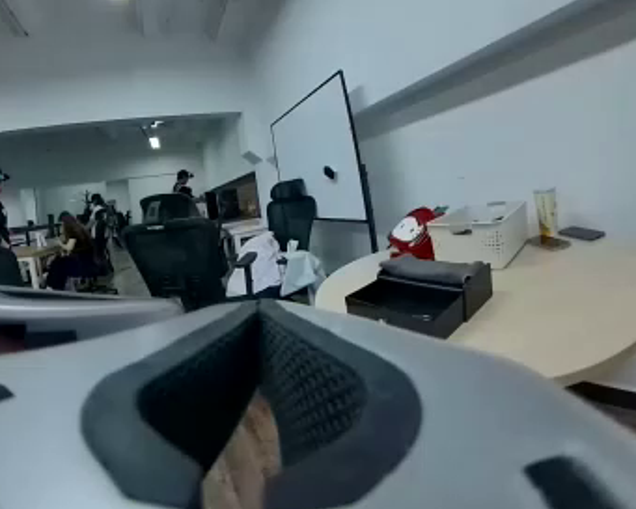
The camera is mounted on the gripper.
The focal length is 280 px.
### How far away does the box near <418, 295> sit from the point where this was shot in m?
0.68 m

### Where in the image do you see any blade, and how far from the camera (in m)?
This photo doesn't show any blade.

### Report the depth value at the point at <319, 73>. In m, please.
1.77 m

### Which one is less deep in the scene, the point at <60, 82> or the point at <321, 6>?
The point at <321, 6>

